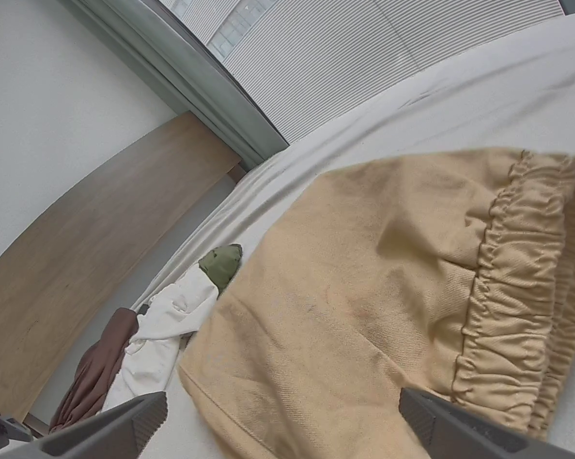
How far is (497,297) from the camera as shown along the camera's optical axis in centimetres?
8.9

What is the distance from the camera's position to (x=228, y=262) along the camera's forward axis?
358 mm

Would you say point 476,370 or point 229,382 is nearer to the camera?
point 476,370

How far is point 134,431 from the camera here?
0.183 ft

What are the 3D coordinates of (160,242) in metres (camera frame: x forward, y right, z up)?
(0.944, -0.511, -0.040)

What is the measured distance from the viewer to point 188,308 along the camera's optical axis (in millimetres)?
308

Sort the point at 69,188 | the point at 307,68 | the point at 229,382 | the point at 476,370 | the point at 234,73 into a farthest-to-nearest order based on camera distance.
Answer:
the point at 234,73
the point at 307,68
the point at 69,188
the point at 229,382
the point at 476,370

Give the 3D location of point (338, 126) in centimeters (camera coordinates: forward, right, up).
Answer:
(74.6, 15.5, 31.4)

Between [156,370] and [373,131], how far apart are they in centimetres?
49.7

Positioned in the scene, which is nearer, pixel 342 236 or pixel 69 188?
pixel 342 236

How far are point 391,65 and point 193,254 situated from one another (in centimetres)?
97.8

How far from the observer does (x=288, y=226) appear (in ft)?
0.754

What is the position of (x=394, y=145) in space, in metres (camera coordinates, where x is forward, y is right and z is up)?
(0.325, 0.144, 0.116)

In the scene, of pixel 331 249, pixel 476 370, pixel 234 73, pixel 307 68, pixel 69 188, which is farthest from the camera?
pixel 234 73

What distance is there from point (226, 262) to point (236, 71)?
116.6cm

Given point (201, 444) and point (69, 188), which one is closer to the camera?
point (201, 444)

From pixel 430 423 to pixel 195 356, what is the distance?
161mm

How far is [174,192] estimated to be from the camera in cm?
103.6

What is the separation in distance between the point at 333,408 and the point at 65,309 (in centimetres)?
94.8

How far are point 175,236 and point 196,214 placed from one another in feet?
0.514

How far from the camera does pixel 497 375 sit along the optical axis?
66mm

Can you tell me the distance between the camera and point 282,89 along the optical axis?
1125 mm

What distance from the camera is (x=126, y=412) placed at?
5.8 cm
